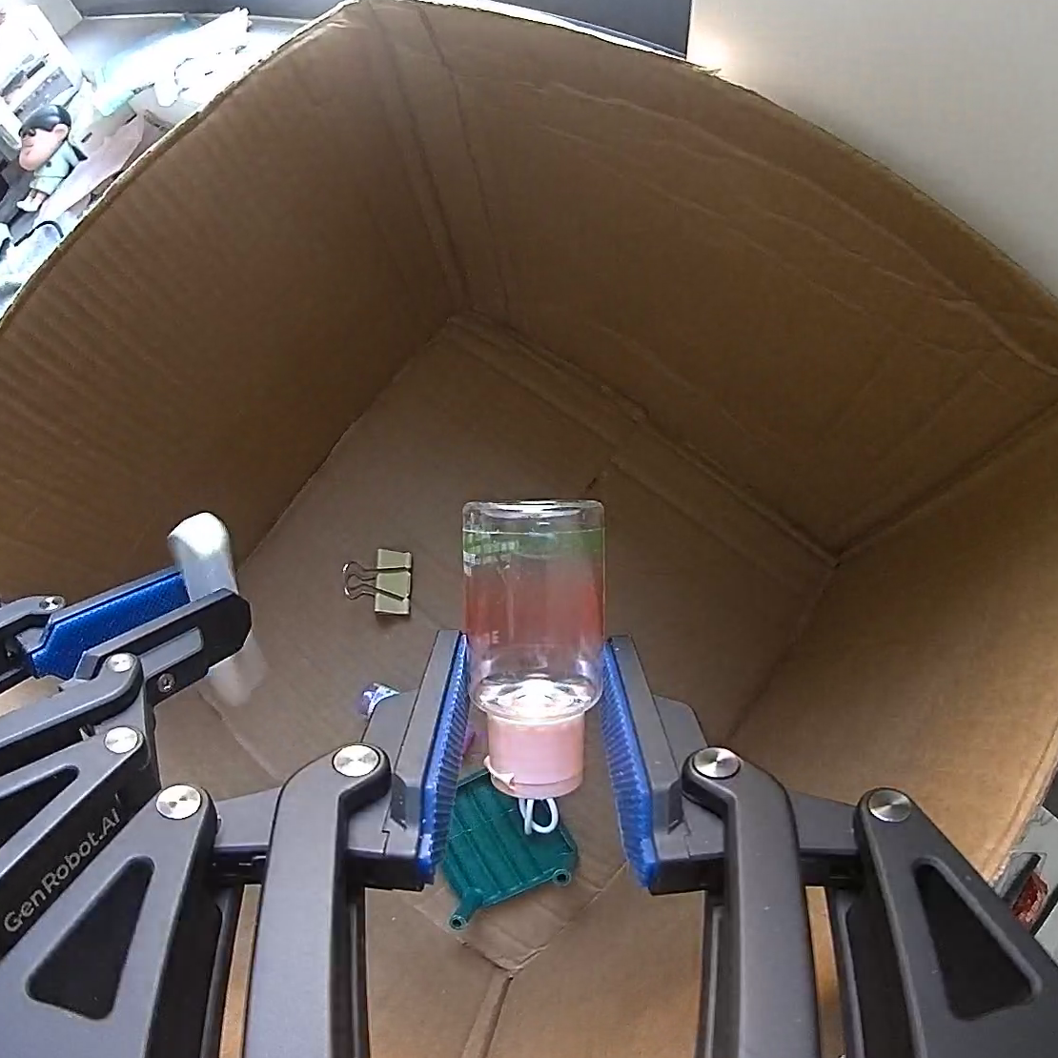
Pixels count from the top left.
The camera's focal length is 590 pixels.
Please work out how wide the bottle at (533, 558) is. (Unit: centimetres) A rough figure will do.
3 centimetres
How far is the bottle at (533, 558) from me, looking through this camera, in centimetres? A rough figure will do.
11 centimetres
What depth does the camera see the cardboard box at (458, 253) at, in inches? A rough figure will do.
11 inches
